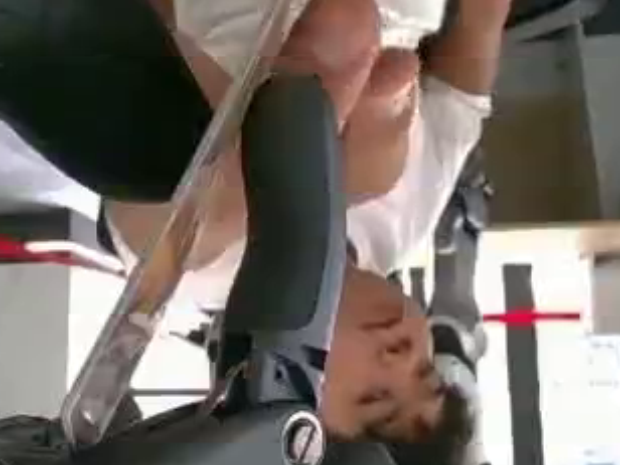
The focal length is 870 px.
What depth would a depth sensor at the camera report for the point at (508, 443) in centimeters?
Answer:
546
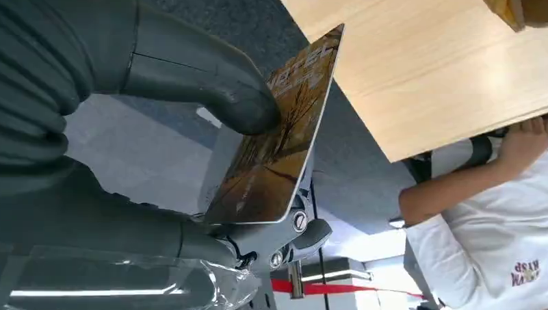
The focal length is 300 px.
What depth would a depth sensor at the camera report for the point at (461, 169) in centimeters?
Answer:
76
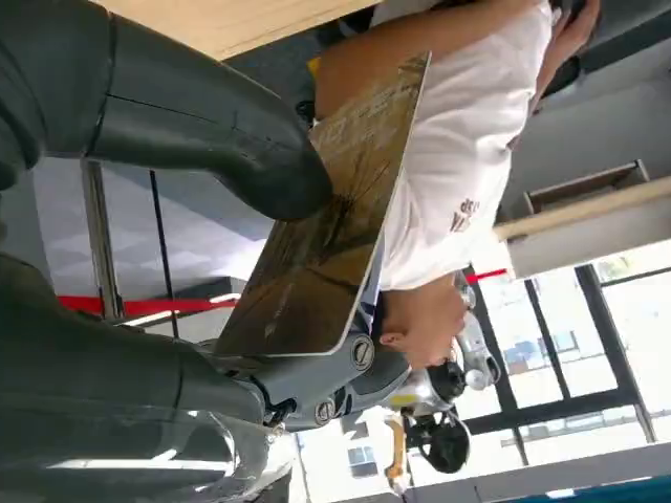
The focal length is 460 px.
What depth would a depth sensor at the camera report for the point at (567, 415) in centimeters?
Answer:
507
